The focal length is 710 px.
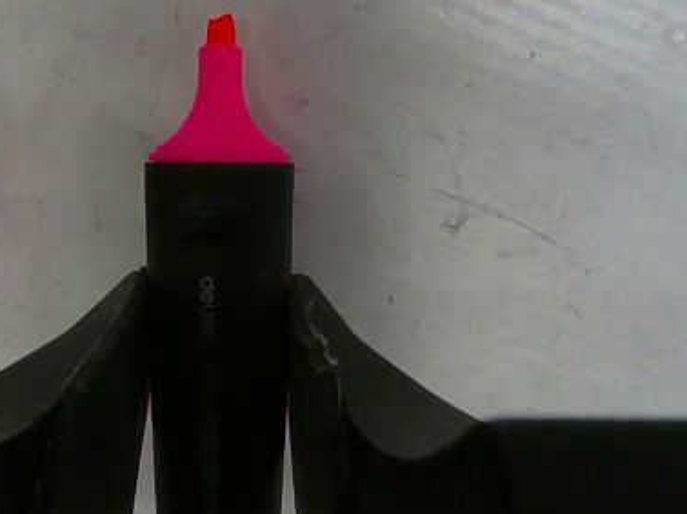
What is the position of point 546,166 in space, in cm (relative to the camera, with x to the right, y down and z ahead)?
(3.9, -1.8, 14.5)

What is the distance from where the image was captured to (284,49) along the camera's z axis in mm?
137

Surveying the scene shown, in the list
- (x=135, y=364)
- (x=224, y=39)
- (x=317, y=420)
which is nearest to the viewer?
(x=317, y=420)

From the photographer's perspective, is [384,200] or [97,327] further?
[384,200]

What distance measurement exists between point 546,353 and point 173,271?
8.3 centimetres

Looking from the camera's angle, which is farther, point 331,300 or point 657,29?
point 331,300

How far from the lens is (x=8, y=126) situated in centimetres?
14.3

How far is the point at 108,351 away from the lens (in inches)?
3.91

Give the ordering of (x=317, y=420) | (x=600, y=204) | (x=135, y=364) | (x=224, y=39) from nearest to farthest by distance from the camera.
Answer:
(x=317, y=420), (x=135, y=364), (x=224, y=39), (x=600, y=204)

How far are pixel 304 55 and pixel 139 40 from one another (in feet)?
0.110

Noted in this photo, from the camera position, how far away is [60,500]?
65 mm

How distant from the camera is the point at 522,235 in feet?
0.492

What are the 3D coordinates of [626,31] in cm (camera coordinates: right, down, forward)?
(5.2, -4.2, 13.6)

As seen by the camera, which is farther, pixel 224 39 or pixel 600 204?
pixel 600 204

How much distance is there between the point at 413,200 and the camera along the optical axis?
14.8 cm

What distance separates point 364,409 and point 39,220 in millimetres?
101

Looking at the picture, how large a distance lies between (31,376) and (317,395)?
0.037 m

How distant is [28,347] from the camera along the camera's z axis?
6.39 inches

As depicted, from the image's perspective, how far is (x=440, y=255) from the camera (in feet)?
0.498

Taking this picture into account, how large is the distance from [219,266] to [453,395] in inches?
2.64

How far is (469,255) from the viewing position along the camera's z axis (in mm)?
152

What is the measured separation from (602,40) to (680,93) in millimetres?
18

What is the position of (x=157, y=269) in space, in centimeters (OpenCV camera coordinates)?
(-3.4, 0.2, 12.8)
